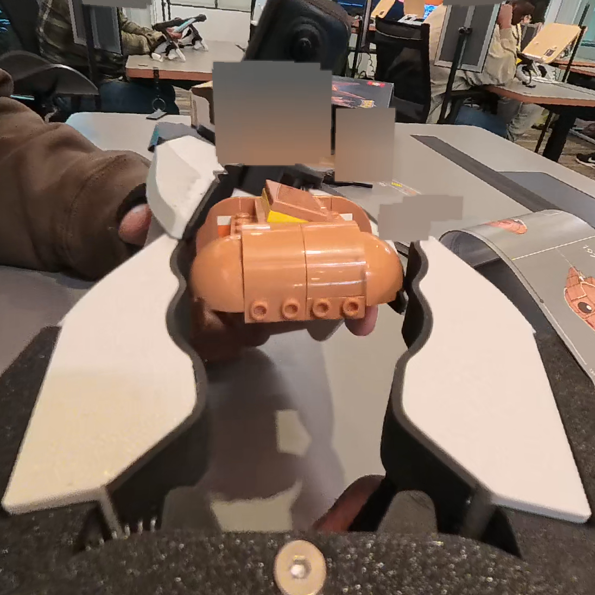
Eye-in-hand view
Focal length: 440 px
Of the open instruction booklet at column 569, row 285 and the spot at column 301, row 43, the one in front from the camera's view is the spot at column 301, row 43.
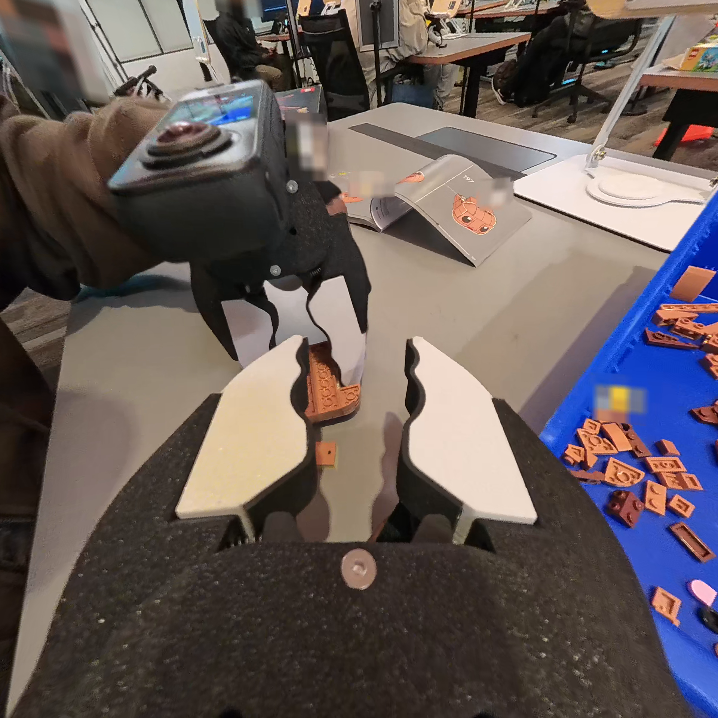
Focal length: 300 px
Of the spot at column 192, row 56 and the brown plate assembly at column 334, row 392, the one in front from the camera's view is the brown plate assembly at column 334, row 392.
